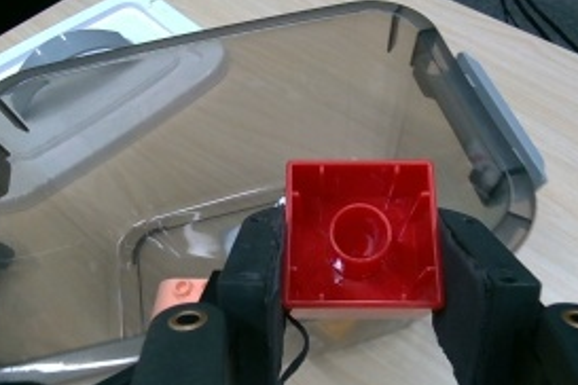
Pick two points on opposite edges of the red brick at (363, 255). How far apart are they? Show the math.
Actual span ≈ 3.4 cm
Edge pixels: (363, 161), (363, 316)
Span in pixels = 316 - 161 = 155 px
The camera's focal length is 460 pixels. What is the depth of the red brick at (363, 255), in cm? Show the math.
Depth = focal length * actual span / span in pixels = 460 * 3.4 / 155 = 10.1 cm
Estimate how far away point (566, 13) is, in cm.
141.5
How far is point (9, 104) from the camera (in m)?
0.229
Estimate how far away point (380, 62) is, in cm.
26.9
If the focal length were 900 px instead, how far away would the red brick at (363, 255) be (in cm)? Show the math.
Depth = focal length * actual span / span in pixels = 900 * 3.4 / 155 = 19.7 cm
